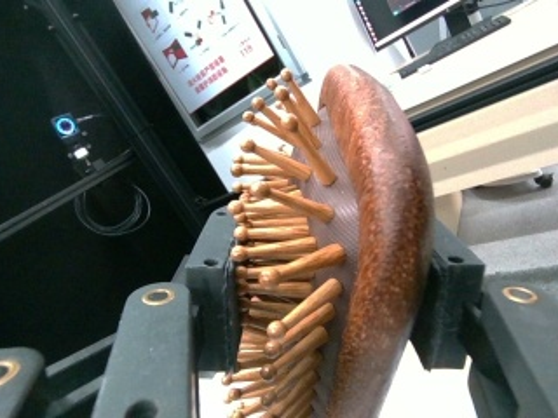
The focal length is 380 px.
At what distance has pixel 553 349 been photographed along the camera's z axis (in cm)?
5.9

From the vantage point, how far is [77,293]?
1.300m

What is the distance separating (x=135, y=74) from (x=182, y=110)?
21.5 centimetres

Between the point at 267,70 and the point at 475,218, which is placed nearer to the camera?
the point at 267,70

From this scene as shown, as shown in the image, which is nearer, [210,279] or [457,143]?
[210,279]

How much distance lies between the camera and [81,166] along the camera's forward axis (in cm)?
135.2

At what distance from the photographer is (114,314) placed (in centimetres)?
137.3

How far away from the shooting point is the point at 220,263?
0.264 ft

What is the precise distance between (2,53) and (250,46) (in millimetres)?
808

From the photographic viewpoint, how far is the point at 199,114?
63.93 inches

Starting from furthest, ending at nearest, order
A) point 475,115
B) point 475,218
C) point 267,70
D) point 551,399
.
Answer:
point 475,218 → point 267,70 → point 475,115 → point 551,399

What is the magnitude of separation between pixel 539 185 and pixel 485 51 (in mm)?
824

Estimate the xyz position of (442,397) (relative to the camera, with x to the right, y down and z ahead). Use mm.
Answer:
(161, 187, 369)

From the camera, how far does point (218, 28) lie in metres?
1.373

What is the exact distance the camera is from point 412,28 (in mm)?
1466

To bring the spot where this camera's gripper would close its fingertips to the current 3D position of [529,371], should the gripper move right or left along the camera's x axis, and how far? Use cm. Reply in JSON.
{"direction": "right", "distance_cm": 2.7}

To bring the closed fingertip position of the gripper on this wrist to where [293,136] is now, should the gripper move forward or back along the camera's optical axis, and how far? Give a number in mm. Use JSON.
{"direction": "back", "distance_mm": 18}

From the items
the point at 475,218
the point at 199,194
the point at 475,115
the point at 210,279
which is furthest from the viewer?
the point at 475,218

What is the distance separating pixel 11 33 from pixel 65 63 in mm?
168

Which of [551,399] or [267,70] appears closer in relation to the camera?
[551,399]

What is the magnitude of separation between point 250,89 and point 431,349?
1.472 m

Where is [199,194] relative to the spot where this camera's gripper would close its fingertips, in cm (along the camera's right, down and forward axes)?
(-33.1, -6.7, 143.1)

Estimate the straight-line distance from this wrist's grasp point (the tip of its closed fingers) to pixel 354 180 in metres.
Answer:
0.038

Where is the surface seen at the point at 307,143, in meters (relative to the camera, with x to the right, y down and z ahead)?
(0.007, -0.016, 0.093)

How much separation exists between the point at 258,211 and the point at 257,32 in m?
1.379

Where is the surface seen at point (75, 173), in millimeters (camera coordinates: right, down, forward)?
(-717, -126, 1344)

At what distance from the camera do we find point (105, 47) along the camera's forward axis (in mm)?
1382
